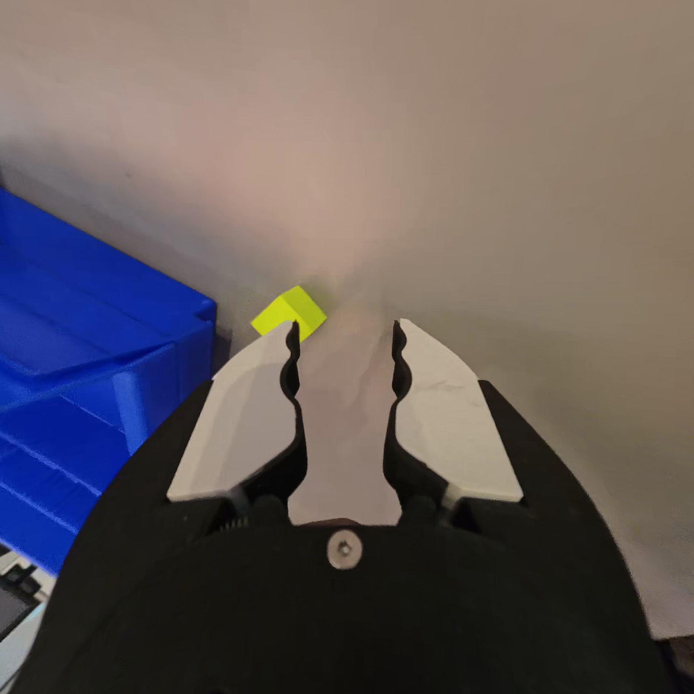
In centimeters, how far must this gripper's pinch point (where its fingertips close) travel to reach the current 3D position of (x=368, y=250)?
3.9

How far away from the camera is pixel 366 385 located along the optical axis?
7.37 inches

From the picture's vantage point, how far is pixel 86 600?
46 mm

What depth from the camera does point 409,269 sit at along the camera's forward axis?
0.14 m

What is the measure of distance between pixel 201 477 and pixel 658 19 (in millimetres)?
170

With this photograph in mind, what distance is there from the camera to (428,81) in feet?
0.34

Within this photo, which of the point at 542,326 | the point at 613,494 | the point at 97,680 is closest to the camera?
the point at 97,680

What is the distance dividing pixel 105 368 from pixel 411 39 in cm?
17.1

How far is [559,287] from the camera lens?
0.403ft

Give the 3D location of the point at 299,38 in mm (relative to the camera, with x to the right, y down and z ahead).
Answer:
(-18, -118, 112)

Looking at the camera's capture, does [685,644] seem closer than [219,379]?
No

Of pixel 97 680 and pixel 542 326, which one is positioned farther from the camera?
pixel 542 326

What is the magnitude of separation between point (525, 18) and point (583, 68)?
2.4cm

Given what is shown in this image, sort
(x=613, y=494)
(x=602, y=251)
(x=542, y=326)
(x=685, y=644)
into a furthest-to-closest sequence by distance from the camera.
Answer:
(x=685, y=644) → (x=613, y=494) → (x=542, y=326) → (x=602, y=251)

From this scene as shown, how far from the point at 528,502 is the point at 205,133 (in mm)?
192

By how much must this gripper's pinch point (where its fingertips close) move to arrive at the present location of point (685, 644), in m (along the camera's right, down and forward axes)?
(0.242, 0.223, 0.066)

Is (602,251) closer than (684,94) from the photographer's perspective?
No

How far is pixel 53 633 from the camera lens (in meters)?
0.04

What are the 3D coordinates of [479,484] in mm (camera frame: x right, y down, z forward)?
(29, 30, 63)

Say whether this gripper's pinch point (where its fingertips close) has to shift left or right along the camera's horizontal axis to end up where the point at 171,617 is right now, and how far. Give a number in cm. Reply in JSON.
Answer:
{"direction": "left", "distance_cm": 2.5}

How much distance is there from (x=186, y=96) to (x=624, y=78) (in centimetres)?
17.1

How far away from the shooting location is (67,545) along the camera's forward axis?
224 millimetres

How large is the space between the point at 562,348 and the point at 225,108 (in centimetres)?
19.0

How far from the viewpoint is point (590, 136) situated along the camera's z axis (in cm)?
9.8

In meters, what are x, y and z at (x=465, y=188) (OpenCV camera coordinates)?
(0.047, -0.064, 0.117)

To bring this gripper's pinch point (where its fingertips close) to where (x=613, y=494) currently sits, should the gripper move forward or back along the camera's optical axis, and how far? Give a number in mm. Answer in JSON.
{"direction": "forward", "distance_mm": 20}

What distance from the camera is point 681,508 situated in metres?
0.15
